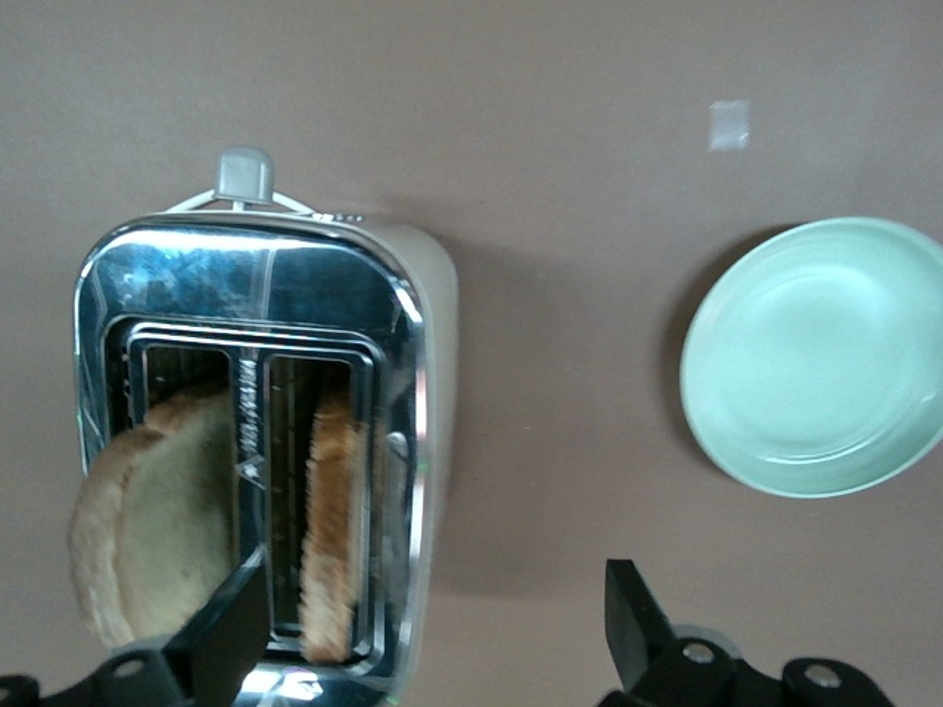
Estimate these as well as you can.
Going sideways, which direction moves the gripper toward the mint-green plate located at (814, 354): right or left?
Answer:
right
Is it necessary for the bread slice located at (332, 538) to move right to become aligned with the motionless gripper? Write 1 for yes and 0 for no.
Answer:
1
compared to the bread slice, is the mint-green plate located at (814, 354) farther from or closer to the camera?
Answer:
farther
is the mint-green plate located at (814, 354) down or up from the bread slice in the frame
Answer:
up
